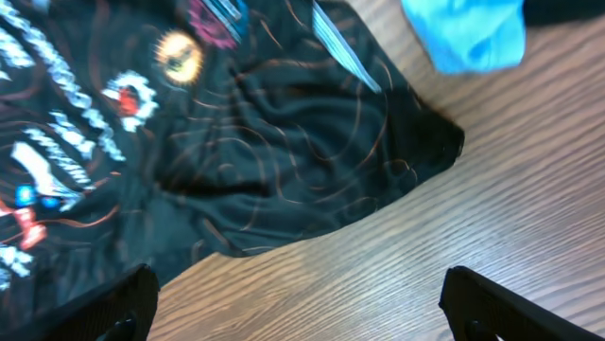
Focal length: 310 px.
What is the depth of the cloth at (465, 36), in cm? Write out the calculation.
Physical size ≈ 6.0 cm
Edge pixels: (418, 36), (525, 36)
Size in pixels = 525 - 418 = 107 px
Distance from the camera = focal length * physical size / size in pixels = 310 * 6.0 / 107 = 17.4 cm
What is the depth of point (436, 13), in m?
0.171
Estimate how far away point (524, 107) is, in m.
0.195
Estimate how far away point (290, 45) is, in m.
0.215
